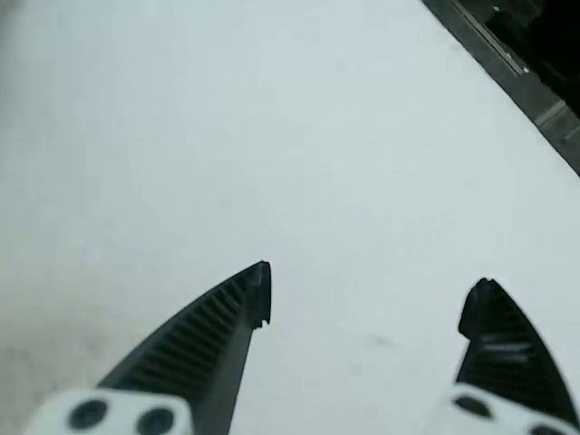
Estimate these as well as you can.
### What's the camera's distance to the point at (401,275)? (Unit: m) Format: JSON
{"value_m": 0.342}

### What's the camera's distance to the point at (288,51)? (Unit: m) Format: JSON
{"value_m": 0.391}

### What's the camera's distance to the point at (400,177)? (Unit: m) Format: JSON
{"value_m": 0.365}

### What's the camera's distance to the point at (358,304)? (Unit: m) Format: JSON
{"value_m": 0.333}

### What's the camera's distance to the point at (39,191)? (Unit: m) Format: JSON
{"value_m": 0.334}

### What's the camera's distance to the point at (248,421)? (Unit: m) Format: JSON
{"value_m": 0.303}

